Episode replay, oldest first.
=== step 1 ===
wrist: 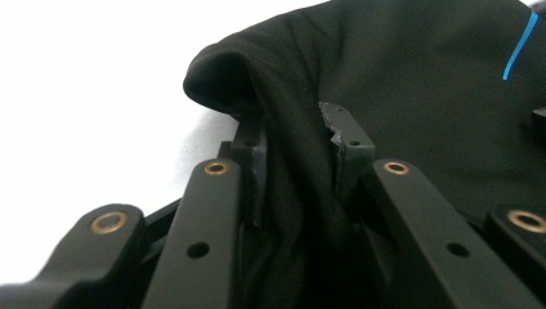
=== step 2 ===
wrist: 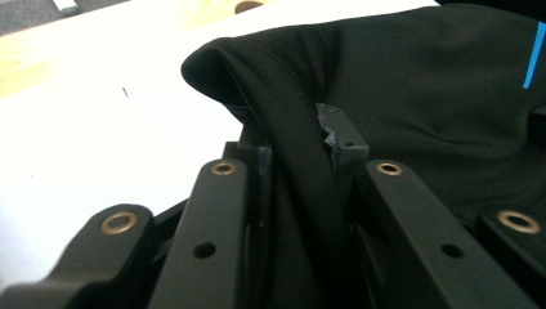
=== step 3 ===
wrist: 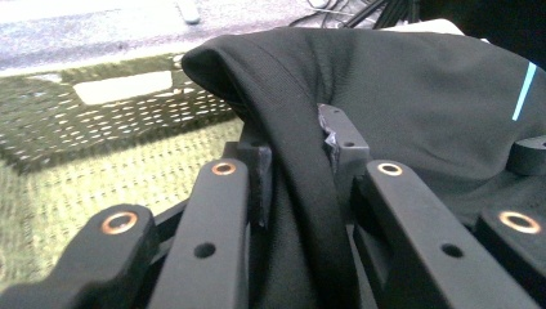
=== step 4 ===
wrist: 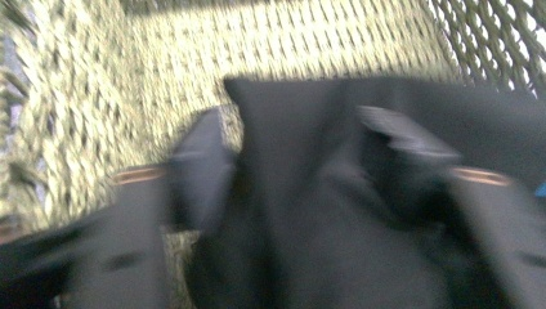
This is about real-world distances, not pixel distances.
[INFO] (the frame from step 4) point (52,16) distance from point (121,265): 10.0 cm
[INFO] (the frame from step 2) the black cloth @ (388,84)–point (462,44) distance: 4.9 cm
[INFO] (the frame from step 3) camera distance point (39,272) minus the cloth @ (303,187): 15.8 cm
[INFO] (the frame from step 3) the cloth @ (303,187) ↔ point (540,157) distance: 13.9 cm
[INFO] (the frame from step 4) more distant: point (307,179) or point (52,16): point (307,179)
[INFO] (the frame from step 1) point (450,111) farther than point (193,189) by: 7.1 cm
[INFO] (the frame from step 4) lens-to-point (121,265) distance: 5.2 cm
